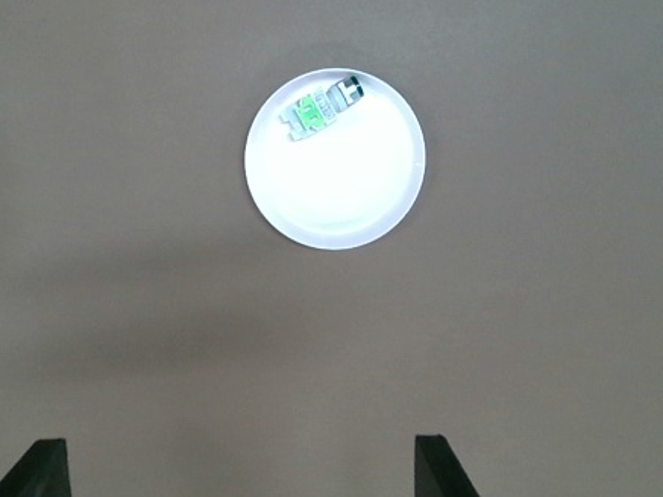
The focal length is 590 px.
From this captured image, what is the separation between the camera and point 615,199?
2.132 feet

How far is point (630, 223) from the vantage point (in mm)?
657

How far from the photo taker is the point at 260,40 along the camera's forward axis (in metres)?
0.587

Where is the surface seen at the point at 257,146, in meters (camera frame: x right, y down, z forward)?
(-0.077, -0.105, 0.597)

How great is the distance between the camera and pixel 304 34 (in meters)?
0.589

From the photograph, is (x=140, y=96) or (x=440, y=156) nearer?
(x=140, y=96)

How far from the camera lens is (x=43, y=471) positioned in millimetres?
129

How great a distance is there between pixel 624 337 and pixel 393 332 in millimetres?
258

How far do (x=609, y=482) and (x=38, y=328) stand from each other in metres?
0.679

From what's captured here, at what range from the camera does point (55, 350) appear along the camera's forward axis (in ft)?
2.075

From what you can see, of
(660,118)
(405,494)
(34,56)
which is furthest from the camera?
(405,494)

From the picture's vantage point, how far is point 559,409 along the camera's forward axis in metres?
0.694

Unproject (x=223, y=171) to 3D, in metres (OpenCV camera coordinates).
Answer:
(-0.114, -0.081, 0.610)

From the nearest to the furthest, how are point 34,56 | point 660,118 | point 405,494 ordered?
point 34,56 < point 660,118 < point 405,494

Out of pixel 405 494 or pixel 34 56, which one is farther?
pixel 405 494

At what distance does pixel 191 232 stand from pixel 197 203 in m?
0.032

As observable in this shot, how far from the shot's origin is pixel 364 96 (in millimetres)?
601

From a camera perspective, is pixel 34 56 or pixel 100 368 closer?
pixel 34 56

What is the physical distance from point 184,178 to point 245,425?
0.288 meters

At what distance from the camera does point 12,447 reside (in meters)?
0.650

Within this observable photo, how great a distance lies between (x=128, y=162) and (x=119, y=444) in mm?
324

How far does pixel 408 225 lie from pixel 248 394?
261 millimetres

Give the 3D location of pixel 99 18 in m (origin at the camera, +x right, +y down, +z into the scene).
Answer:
(-0.235, -0.233, 0.569)
